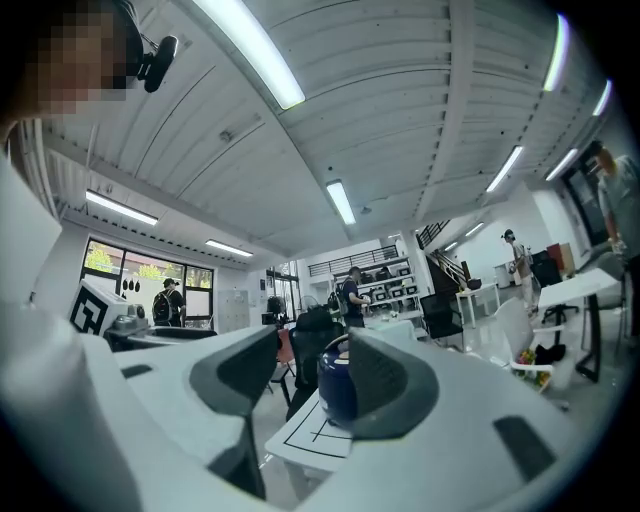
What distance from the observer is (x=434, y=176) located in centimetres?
198.2

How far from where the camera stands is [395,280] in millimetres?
3056

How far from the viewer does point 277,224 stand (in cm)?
307.4

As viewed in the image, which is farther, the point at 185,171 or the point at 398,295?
the point at 398,295

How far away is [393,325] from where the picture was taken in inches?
82.08

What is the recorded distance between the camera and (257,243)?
3.506 meters

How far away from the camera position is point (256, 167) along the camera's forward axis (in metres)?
1.704

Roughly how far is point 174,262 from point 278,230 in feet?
10.033

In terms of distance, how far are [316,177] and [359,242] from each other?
2465 millimetres

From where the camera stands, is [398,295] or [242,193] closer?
[242,193]

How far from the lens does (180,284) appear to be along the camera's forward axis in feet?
10.903

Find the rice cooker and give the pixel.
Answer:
(336, 387)

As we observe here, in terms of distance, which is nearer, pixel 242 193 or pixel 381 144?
pixel 381 144

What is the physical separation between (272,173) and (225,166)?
0.609m

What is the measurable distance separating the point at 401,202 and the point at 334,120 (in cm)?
229.5

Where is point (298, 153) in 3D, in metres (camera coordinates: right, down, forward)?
(-0.133, -1.049, 1.384)

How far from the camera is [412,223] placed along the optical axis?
3461mm

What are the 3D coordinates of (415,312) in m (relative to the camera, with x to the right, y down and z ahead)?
(2.319, 1.275, 2.871)
